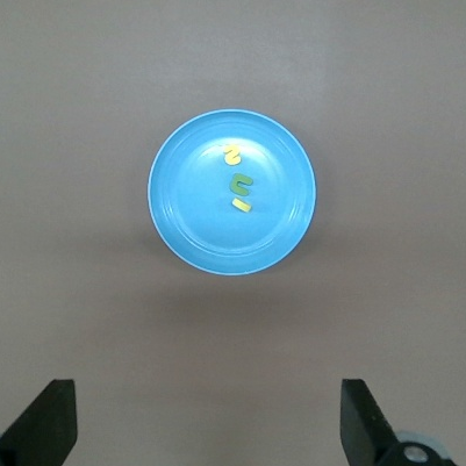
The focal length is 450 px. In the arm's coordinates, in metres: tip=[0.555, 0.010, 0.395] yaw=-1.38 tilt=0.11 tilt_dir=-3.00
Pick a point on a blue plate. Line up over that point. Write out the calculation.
Blue plate: at (230, 191)
Spot straight below the gripper: (231, 207)
Offset right in the picture ≈ 0.000 m
Offset up in the picture ≈ 0.019 m
Picture right, in the arm's axes = (cos(yaw), sin(yaw)) = (cos(-1.38), sin(-1.38)) = (0.190, -0.982)
Picture up, in the arm's axes = (-sin(yaw), cos(yaw)) = (0.982, 0.190)
Move = offset right · picture right + offset up · picture up = 0.000 · (0.190, -0.982) + 0.019 · (0.982, 0.190) = (0.019, 0.004) m
Target = tip + move = (0.555, 0.010) + (0.019, 0.004) = (0.574, 0.014) m
Distance to move = √(0.019² + 0.004²) = 0.019 m
Lined up before the move (within 0.02 m)? 0.019 < 0.02, so yes
